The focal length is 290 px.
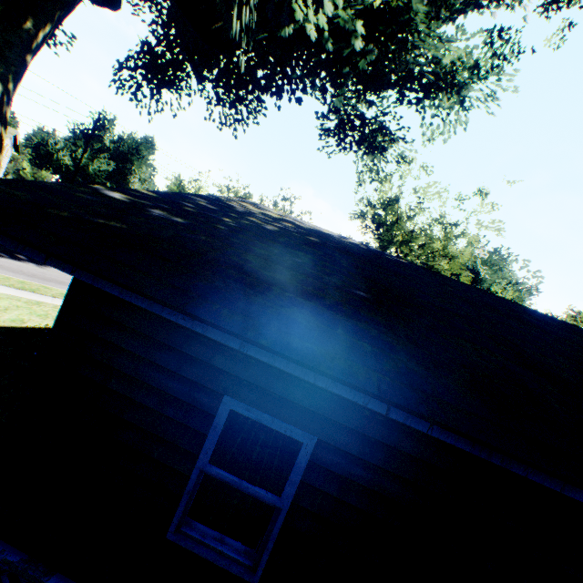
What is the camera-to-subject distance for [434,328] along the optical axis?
10.1 feet

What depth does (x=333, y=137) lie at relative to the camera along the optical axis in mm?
23953

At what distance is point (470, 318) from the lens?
413 cm

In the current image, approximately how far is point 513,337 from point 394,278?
1824mm

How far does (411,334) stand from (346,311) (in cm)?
63

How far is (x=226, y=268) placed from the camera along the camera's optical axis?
2605mm

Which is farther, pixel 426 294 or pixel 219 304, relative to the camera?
pixel 426 294

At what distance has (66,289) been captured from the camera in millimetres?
16750

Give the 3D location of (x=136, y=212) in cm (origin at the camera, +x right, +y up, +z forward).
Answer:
(-173, 88, 326)

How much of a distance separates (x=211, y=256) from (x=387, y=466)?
2663 mm

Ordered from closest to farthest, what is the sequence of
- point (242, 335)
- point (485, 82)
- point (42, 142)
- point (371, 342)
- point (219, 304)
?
1. point (242, 335)
2. point (219, 304)
3. point (371, 342)
4. point (485, 82)
5. point (42, 142)

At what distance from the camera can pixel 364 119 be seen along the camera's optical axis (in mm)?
23484

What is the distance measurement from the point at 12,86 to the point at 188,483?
11.5 m

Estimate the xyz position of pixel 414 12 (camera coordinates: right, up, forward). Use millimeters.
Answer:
(5911, 13469, 14062)

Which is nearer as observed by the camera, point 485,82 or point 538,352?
point 538,352

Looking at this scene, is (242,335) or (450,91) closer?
(242,335)

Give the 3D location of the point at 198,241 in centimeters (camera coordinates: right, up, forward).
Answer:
(-98, 52, 304)

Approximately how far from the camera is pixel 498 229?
2133cm

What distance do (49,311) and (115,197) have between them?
1245cm

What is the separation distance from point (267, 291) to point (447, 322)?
238cm

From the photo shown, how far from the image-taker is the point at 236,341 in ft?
5.89

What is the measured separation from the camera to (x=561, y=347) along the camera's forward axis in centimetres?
443

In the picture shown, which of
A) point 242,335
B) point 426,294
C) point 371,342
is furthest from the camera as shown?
point 426,294
